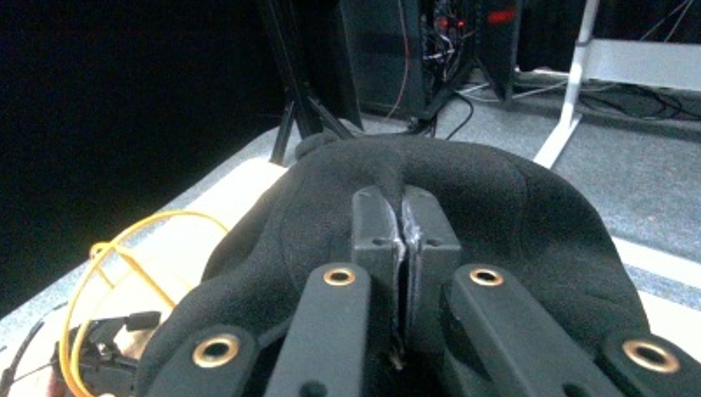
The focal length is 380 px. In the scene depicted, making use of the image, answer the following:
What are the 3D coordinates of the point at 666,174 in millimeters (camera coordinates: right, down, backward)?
(1132, -87, -1344)

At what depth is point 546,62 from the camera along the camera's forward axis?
201.1 centimetres

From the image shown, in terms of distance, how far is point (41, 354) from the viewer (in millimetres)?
403

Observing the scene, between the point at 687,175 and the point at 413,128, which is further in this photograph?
the point at 413,128

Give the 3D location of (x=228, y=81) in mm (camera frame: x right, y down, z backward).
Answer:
(-494, -473, -1536)

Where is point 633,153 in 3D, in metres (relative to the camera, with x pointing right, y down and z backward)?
(1.096, -0.176, -1.455)

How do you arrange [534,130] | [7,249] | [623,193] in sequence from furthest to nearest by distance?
[534,130] > [623,193] > [7,249]

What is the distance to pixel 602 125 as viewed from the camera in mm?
1617

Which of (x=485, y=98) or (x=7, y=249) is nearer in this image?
(x=7, y=249)

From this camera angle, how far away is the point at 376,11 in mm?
1490

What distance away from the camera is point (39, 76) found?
106.0 centimetres

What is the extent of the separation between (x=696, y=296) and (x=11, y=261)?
77.59 inches

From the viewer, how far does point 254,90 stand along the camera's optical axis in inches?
64.95

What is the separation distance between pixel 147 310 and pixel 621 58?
1656mm

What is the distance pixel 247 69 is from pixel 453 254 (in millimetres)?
1663

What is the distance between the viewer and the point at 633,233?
46.65 inches

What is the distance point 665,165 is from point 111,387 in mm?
1740

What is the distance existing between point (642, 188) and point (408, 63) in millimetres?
983

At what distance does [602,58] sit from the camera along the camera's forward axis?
1.397 meters

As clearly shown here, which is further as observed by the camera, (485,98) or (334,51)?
(485,98)

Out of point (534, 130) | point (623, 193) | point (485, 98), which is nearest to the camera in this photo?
point (623, 193)

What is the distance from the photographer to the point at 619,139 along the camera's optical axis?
1528mm

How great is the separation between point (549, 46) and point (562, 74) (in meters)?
0.161
